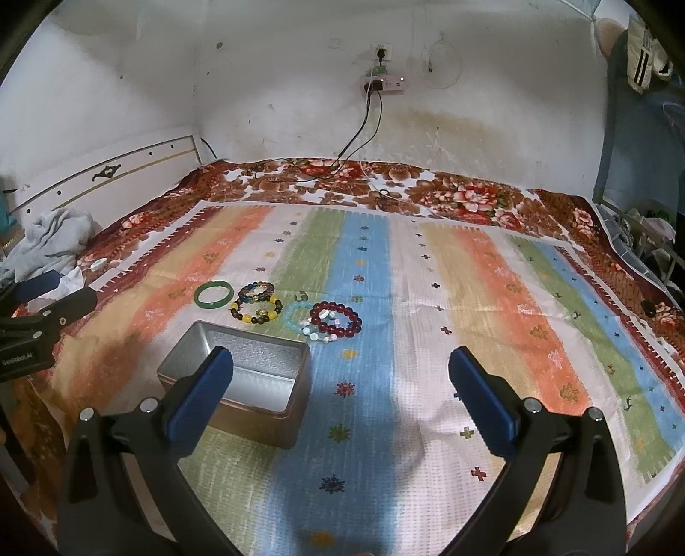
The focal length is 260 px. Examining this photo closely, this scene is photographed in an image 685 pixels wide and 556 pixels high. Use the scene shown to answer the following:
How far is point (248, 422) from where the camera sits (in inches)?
7.89

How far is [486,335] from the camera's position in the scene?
0.37 meters

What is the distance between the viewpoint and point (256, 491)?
0.17 metres

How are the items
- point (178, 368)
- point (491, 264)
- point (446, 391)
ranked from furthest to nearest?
point (491, 264), point (446, 391), point (178, 368)

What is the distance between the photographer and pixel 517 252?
24.73 inches

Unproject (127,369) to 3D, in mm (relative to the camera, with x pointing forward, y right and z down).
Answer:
(256, -297, 129)

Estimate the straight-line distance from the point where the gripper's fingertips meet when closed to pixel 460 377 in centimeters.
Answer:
5.9

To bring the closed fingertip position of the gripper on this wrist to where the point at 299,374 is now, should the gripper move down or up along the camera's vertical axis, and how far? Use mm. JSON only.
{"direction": "down", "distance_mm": 54}

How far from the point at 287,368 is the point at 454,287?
0.35 metres

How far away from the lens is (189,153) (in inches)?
42.83

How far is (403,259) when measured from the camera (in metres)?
0.55

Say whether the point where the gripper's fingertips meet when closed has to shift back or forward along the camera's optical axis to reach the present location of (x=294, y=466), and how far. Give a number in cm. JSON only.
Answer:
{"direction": "forward", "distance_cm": 7.1}

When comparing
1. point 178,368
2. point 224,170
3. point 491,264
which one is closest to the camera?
point 178,368

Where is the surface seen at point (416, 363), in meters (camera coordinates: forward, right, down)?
(0.323, 0.097, 0.114)

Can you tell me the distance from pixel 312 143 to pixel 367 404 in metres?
1.15

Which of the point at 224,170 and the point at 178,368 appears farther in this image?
the point at 224,170

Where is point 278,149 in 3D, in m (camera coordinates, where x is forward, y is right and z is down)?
(1.153, -0.315, -0.621)

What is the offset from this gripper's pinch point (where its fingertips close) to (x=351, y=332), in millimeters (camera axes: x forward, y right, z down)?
(243, 12, 43)

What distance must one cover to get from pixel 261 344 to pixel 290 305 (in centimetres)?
14.8

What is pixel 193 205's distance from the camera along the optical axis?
81.5 cm

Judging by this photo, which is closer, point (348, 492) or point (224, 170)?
point (348, 492)

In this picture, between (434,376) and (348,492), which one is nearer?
(348,492)

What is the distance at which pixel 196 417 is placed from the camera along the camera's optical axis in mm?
69

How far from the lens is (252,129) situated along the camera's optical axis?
1.11 meters

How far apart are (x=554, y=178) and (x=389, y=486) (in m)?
1.40

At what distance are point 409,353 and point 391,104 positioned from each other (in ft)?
3.44

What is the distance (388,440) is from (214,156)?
149.5 centimetres
